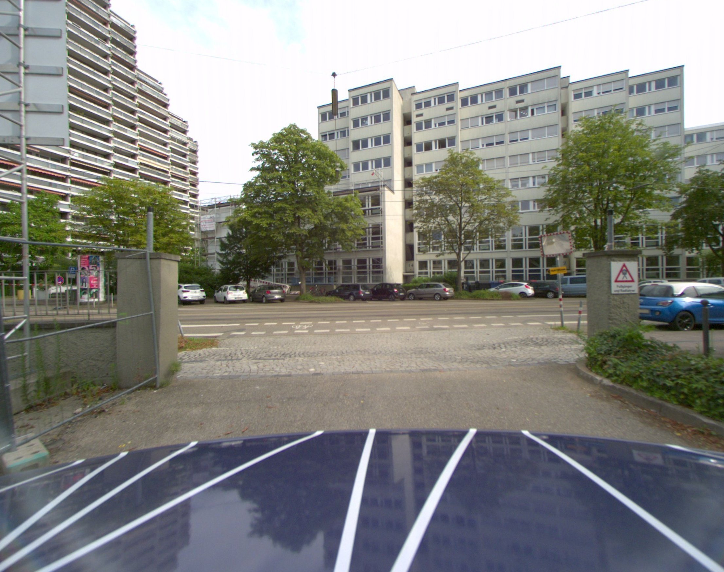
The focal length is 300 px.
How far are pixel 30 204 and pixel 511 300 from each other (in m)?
52.5

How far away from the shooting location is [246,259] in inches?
1076

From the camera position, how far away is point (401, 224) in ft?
122

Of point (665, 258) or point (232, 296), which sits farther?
point (665, 258)

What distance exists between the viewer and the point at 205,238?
38.9 metres

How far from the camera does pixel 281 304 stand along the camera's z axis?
22.7 m

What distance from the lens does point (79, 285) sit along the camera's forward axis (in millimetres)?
4444

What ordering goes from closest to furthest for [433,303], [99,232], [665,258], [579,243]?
[433,303] < [99,232] < [579,243] < [665,258]

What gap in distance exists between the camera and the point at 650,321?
28.9 feet

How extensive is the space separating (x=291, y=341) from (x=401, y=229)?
30029 mm

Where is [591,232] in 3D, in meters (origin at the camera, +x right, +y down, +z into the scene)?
(20.28, -4.74, 25.34)

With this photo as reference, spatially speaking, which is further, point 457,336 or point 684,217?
point 684,217

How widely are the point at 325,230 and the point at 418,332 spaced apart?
17.0m

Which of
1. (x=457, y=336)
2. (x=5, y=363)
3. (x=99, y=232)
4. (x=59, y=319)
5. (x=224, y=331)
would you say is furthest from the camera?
(x=99, y=232)

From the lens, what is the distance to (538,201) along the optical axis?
2836cm

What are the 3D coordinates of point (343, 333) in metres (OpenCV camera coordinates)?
(-0.62, 1.66, 10.37)

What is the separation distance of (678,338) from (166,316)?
38.8 feet

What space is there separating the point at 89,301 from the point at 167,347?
1.22 metres

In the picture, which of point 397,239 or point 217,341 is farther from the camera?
point 397,239

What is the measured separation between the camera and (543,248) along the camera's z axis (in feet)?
30.0

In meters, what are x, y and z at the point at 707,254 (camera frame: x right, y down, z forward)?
(39.38, -3.57, 32.22)

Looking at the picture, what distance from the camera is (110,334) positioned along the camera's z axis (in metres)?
4.28

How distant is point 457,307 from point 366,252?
648 inches
